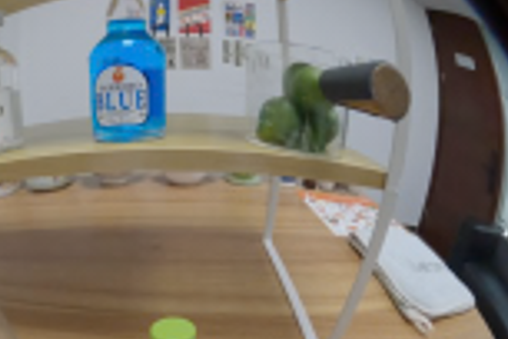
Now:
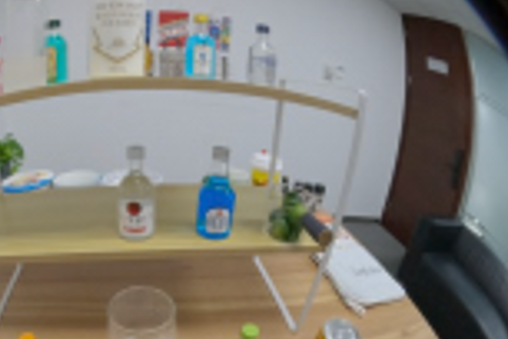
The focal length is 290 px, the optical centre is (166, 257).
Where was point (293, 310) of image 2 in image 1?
[320, 323]
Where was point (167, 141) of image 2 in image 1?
hidden
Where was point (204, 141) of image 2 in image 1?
hidden
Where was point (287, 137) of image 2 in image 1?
hidden
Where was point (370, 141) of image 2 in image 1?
[406, 141]
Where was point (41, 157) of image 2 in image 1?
hidden
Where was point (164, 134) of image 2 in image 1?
hidden
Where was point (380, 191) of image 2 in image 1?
[417, 197]
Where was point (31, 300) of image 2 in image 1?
out of view
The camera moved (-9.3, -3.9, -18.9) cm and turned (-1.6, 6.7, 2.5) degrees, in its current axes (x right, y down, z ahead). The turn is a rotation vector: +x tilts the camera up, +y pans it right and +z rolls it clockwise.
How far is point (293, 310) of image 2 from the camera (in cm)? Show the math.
In image 1: (320, 323)
Lens distortion: too large to triangulate
Depth by eye ≈ 44.9 cm
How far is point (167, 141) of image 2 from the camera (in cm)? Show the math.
In image 1: hidden, so can't triangulate
Depth by eye ≈ 197.1 cm
